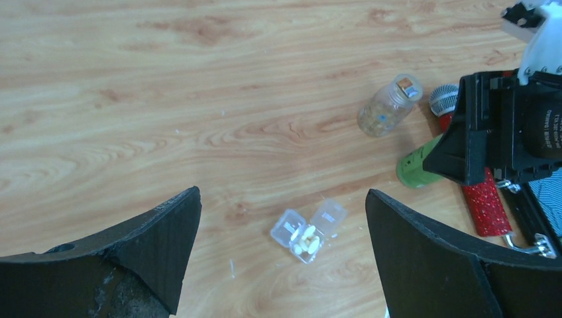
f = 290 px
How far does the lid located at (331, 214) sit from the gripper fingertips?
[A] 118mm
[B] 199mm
B
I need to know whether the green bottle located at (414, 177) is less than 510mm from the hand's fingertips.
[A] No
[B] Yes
B
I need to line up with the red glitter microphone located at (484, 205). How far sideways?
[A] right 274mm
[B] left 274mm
A
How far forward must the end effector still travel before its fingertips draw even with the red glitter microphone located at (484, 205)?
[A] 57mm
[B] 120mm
B
